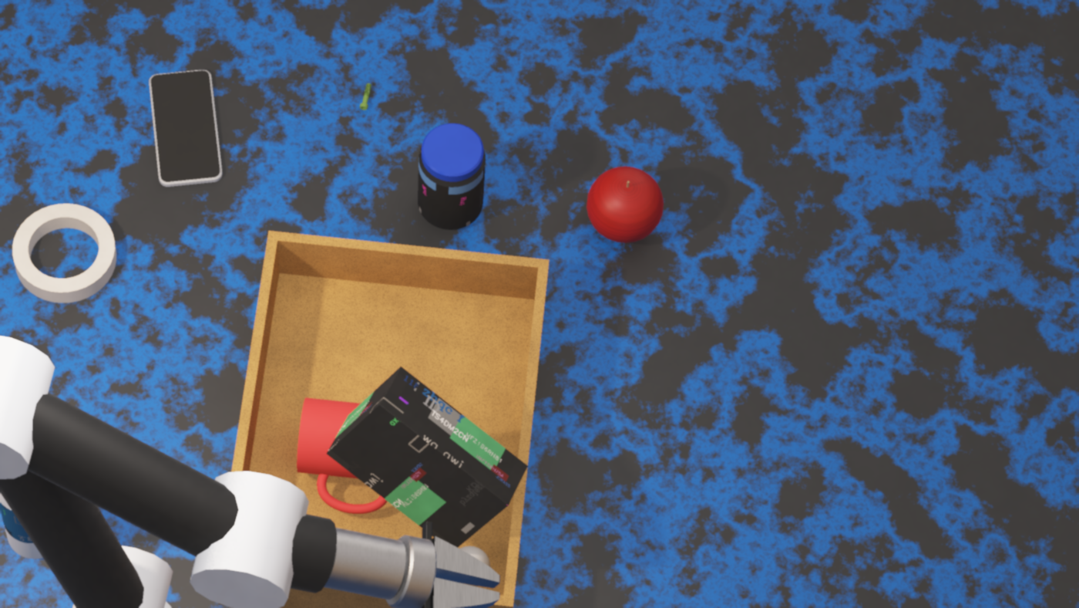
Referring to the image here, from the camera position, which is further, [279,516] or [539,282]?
[539,282]

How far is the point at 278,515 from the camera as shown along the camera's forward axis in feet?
8.938

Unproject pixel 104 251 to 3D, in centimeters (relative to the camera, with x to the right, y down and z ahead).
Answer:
(-46.8, -5.7, 331.9)

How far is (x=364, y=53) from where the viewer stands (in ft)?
11.425

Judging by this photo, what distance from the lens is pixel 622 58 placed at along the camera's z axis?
3496 mm

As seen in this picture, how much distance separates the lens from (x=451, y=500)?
3.095m

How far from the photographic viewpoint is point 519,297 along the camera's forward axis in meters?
3.339

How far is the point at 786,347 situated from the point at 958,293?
0.204 m

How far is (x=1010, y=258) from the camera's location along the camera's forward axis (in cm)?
339.5

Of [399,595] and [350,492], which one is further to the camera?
[350,492]

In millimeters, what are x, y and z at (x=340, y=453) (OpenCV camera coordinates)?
(-201, 150, 3105)

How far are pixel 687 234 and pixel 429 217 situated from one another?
0.284 meters

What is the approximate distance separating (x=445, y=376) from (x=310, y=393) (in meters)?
0.144

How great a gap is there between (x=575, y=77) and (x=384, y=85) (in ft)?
0.708

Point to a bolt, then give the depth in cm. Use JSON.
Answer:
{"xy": [365, 97], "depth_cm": 344.6}

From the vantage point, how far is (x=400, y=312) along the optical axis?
3325mm

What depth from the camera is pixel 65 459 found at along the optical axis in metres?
2.660

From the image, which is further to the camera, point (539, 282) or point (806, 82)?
point (806, 82)
